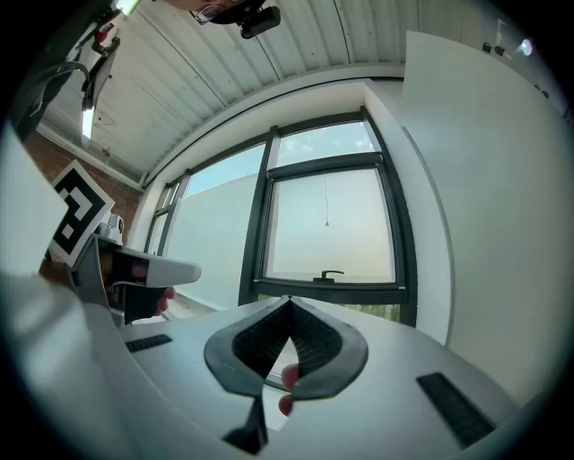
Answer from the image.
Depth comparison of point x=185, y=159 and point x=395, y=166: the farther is point x=185, y=159.
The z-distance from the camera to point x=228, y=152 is 155.4 centimeters.
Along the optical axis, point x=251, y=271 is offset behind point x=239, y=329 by 74.7 centimeters.
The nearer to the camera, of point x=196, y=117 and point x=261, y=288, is point x=261, y=288.
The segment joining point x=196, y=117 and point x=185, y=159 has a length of 68.4 centimeters.
